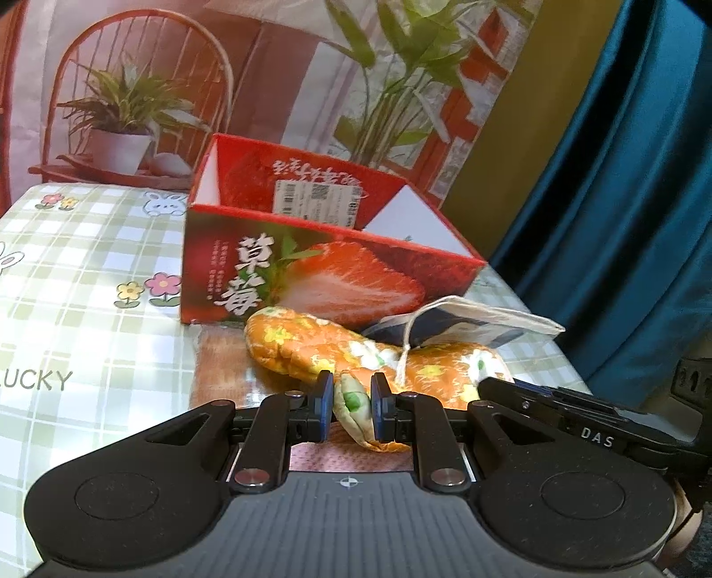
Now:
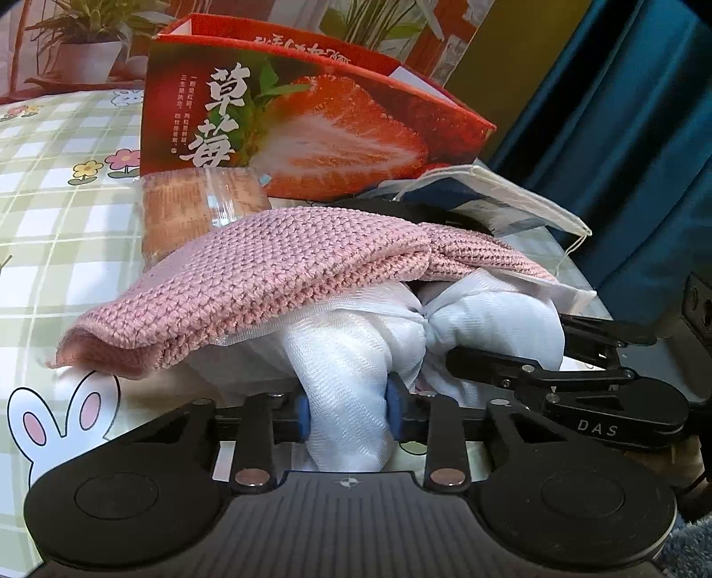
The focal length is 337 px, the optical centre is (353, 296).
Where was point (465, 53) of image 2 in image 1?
[469, 154]
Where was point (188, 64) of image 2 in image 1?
[220, 231]
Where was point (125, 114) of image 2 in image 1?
[158, 228]
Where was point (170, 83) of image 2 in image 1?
[205, 246]
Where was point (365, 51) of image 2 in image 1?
[375, 171]
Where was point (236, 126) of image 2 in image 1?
[262, 281]
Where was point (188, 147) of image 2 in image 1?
[221, 296]
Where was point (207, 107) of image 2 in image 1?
[237, 267]
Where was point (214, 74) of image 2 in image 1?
[242, 242]
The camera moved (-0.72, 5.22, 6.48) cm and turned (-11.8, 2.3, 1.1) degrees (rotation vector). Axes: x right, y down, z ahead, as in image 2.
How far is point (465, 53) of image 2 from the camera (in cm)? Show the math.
Same point in image 1: (469, 154)
Lens distortion: too large to triangulate
Depth by eye ≈ 52.1 cm
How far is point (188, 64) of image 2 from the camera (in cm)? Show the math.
Same point in image 1: (220, 231)
Lens distortion: too large to triangulate
Depth by eye ≈ 15.5 cm
